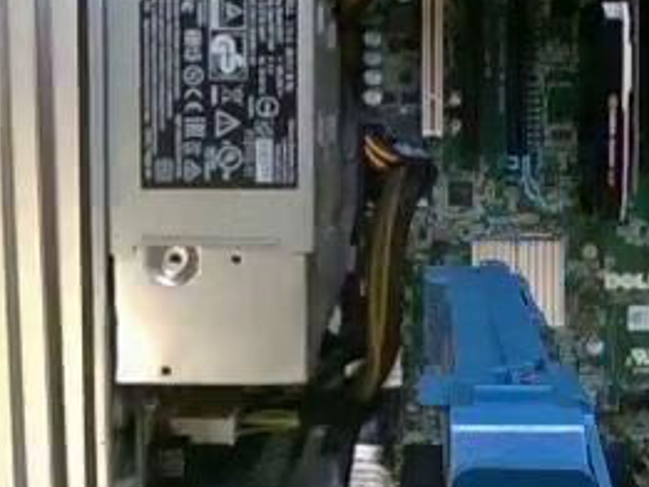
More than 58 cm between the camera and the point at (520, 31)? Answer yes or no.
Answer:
no
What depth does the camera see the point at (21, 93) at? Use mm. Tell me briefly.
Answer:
The estimated depth of the point at (21, 93) from the camera is 498 mm.
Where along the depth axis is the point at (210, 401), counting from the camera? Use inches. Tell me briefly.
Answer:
The distance from the camera to the point at (210, 401) is 16.2 in.
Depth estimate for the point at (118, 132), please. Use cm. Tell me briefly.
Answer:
The camera sees the point at (118, 132) at a depth of 32.2 cm.
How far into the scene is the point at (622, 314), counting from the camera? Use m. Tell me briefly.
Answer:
Along the camera's viewing axis, the point at (622, 314) is 0.465 m out.
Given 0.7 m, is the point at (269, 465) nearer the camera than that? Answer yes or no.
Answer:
yes
